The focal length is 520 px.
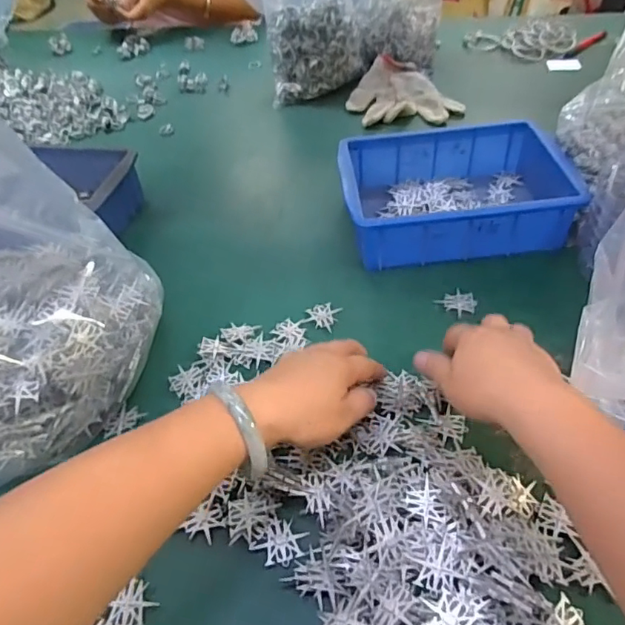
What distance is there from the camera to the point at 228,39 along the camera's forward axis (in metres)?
1.041

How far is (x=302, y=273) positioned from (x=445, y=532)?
318mm

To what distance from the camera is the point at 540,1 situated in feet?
6.316

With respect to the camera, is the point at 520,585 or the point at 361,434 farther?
the point at 361,434

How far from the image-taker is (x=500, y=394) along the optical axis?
32.9 centimetres

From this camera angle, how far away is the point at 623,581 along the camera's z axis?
25.9 cm

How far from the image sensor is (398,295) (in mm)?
542

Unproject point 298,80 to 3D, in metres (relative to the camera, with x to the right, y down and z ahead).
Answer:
(-0.022, -0.373, 0.836)

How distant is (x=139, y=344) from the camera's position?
0.466 m

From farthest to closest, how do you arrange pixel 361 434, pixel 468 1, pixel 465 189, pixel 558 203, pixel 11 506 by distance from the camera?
pixel 468 1 > pixel 465 189 > pixel 558 203 > pixel 361 434 > pixel 11 506

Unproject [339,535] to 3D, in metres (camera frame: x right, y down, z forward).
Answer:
(0.019, 0.158, 0.365)

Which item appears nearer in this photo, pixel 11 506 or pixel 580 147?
pixel 11 506

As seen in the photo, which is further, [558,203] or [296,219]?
[296,219]

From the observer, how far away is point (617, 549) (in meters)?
0.263

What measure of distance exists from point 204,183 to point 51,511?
551mm

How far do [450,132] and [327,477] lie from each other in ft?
1.479

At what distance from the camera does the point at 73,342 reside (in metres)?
0.402

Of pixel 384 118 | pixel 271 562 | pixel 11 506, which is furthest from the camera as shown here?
pixel 384 118

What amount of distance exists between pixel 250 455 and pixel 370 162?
1.449ft

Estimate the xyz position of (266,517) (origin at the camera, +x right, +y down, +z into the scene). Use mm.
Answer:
(-34, 152, 381)

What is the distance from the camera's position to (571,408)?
299 mm

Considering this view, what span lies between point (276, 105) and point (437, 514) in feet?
2.312

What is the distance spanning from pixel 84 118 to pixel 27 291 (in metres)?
0.526
